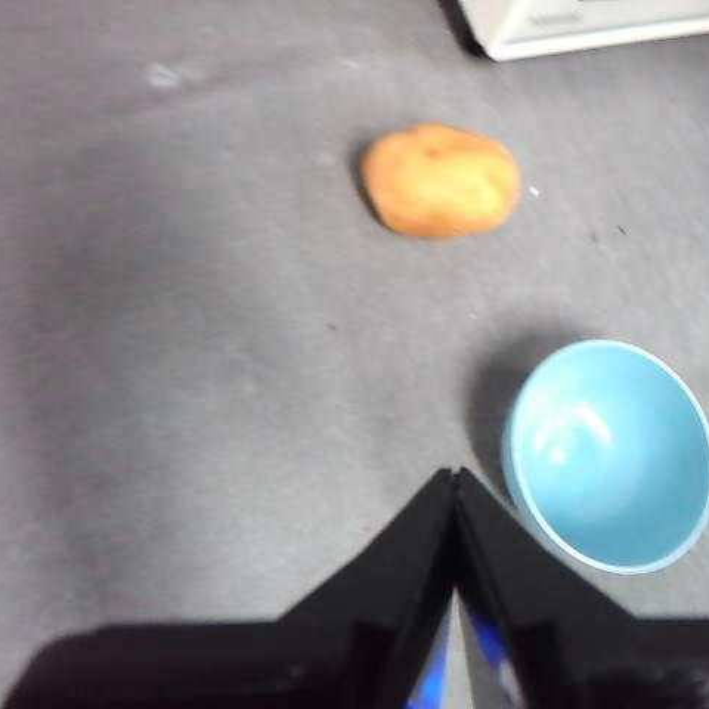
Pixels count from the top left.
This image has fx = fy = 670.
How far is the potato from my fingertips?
Approximately 27.3 cm
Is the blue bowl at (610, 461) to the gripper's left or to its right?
Right
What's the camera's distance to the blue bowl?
Approximately 39.6 cm
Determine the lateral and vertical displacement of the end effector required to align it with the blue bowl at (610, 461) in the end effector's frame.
Right by 9.2 cm, down by 12.6 cm
